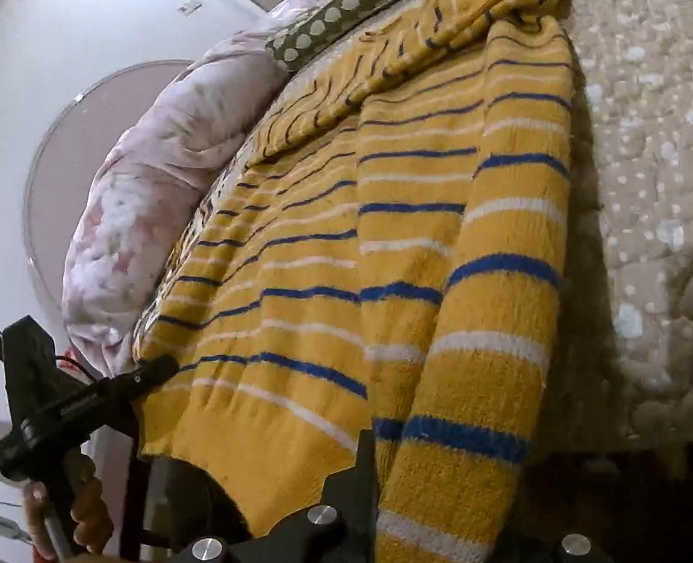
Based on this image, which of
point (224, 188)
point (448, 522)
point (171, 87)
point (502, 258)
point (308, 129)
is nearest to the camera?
point (448, 522)

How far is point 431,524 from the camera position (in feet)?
0.194

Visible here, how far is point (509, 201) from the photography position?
8.6 cm

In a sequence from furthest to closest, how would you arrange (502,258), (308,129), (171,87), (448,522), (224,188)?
(171,87) → (224,188) → (308,129) → (502,258) → (448,522)

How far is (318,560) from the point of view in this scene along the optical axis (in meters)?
0.062

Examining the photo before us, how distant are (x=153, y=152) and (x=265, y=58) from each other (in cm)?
35.0

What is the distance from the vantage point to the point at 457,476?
61 millimetres

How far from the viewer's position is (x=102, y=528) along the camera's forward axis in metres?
0.193

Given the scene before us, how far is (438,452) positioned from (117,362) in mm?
736

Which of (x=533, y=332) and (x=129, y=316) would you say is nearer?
(x=533, y=332)

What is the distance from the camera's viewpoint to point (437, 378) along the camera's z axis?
0.074 meters

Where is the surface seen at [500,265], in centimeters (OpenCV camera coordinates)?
(3.4, -0.4, 7.8)

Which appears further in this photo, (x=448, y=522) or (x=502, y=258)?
(x=502, y=258)

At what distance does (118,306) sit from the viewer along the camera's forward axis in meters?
0.638

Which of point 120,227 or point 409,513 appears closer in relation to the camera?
point 409,513

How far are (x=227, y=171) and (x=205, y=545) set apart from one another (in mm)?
733

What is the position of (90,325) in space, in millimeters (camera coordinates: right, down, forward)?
(-524, 63, 621)

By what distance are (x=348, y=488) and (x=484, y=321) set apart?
0.177 feet

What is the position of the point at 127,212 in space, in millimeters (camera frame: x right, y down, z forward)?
(-442, -157, 651)

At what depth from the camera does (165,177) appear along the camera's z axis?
0.696 metres

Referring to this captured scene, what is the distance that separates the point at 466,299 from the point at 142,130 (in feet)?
2.655

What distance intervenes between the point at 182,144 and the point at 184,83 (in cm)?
17.3

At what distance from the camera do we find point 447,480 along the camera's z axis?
0.062 metres
